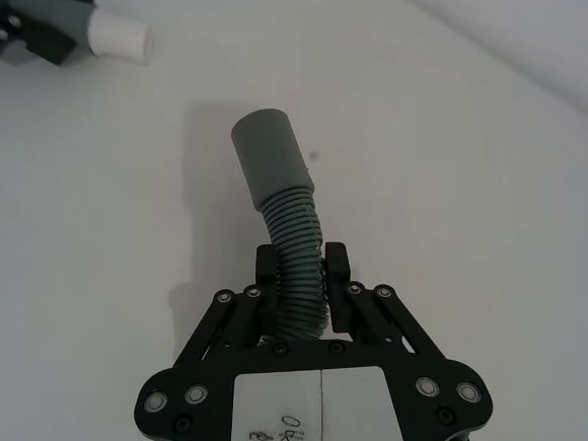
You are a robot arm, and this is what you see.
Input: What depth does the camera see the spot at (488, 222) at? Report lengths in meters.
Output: 0.192
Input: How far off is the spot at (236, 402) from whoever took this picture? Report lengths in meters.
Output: 0.100
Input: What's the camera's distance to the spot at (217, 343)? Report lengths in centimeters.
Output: 13.4
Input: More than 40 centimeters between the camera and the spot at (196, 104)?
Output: No.
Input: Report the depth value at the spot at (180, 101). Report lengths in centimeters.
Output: 18.9
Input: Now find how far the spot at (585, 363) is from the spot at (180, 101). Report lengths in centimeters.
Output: 22.1
